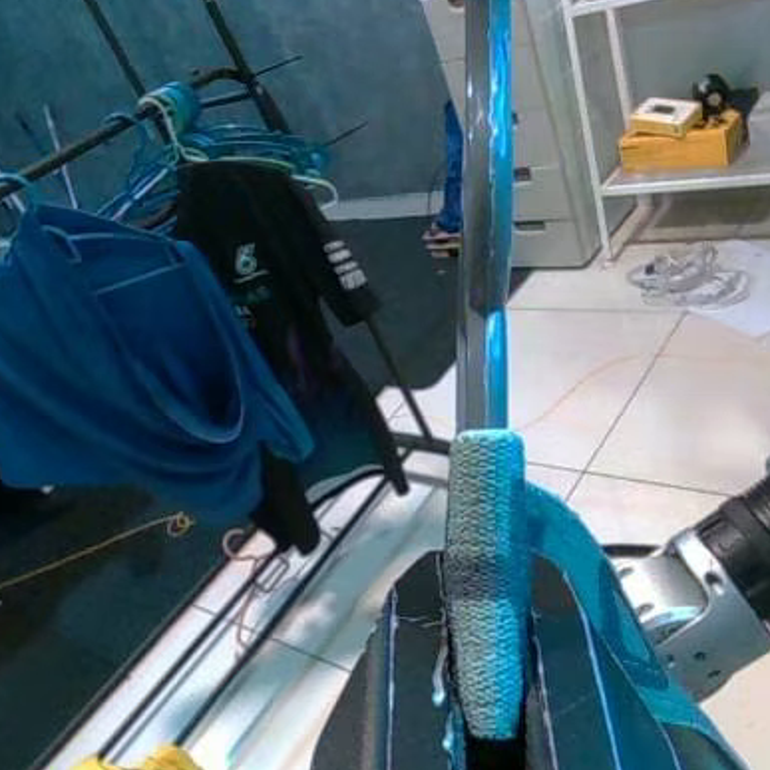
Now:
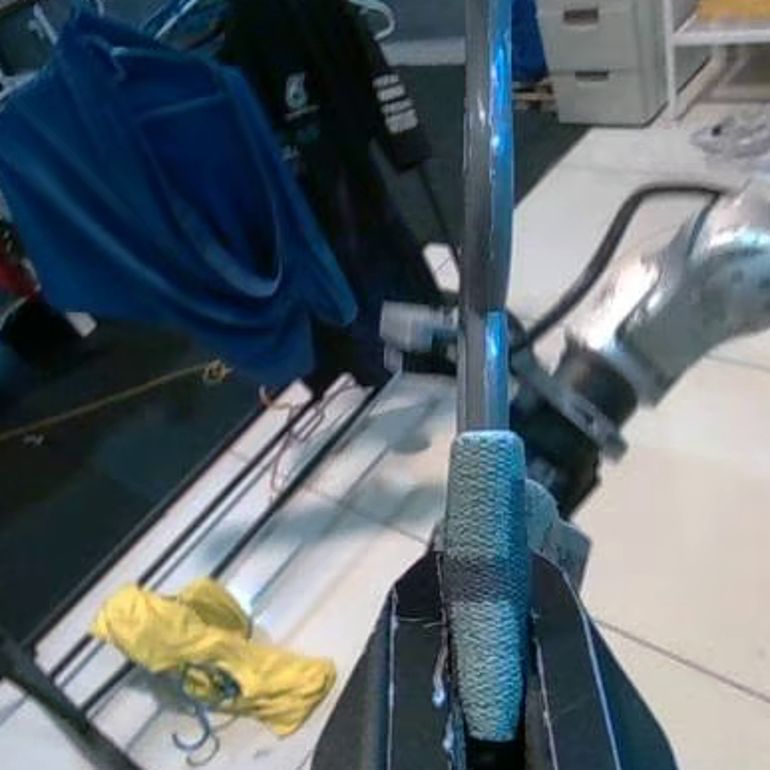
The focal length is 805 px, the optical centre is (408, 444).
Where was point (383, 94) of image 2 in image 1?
[331, 257]
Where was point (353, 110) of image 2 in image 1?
[300, 273]
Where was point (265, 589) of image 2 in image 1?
[232, 754]
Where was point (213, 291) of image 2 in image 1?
[172, 451]
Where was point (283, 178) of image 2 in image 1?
[238, 331]
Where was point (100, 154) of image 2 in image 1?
[58, 328]
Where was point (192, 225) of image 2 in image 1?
[149, 390]
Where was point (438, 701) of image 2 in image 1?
on the gripper
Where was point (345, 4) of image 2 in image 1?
[291, 182]
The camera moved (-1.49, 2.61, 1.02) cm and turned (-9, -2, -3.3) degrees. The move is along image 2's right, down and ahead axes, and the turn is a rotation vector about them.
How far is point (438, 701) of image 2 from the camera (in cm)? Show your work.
Match in image 1: it moves with the camera, so can't triangulate
Estimated depth ≈ 7.5 cm
